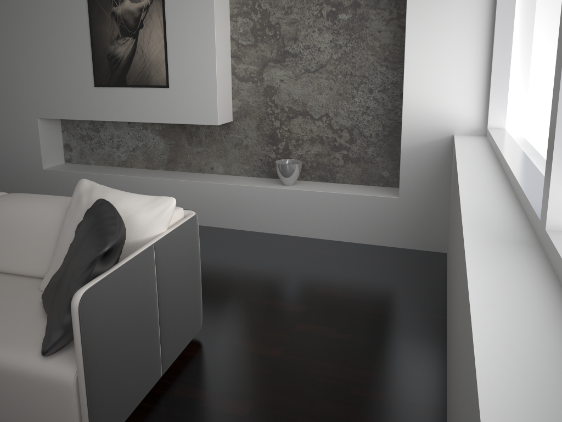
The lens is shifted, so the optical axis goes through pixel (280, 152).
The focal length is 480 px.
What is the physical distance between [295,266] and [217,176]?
1286 millimetres

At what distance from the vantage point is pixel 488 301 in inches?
41.8

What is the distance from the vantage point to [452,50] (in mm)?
3254

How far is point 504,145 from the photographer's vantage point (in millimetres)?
2599

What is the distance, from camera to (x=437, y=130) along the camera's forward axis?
11.1 ft

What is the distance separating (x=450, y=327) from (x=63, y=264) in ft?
5.37

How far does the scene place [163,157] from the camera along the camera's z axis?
4.47 meters

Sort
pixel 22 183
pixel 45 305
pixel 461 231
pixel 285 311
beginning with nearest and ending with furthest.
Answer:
pixel 461 231 → pixel 45 305 → pixel 285 311 → pixel 22 183

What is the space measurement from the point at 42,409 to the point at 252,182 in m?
2.52

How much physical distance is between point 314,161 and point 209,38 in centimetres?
130

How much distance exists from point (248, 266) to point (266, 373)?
3.83 feet

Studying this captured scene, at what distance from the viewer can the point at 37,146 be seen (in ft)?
15.0

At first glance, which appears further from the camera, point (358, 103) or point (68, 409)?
point (358, 103)

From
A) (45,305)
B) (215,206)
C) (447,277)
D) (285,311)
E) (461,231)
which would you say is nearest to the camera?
(461,231)

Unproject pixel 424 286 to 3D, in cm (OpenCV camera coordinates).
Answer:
(89, 83, 301)

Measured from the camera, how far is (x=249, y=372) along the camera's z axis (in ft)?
7.20

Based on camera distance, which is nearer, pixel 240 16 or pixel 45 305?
pixel 45 305

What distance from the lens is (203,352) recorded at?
235cm

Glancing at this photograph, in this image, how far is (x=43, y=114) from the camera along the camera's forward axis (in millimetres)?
4469

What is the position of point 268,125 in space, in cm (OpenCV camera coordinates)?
(-10, -23, 408)

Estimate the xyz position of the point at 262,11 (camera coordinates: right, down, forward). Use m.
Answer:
(-0.15, -1.15, 3.91)

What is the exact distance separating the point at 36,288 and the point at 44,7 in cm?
294

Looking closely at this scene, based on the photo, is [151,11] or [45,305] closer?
[45,305]
